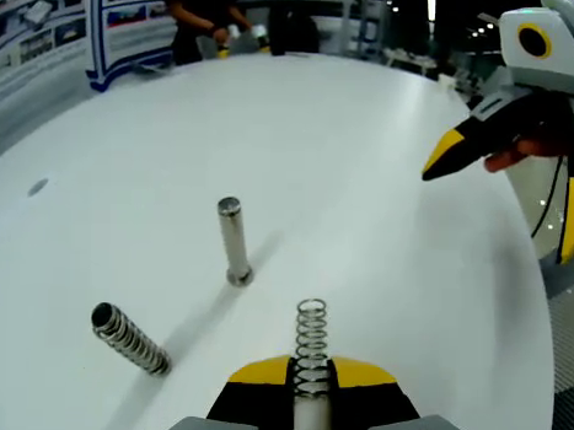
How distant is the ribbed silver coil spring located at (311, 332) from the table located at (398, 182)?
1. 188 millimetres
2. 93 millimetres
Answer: 1
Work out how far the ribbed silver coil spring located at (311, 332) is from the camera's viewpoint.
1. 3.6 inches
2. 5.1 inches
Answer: 2
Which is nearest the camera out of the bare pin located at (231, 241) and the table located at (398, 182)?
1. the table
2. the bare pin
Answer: 2
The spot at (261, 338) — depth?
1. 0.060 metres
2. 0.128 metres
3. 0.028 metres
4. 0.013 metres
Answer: 2
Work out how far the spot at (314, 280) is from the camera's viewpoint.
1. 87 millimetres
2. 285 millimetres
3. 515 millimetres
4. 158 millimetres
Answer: 4
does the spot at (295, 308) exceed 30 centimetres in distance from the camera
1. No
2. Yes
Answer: 1
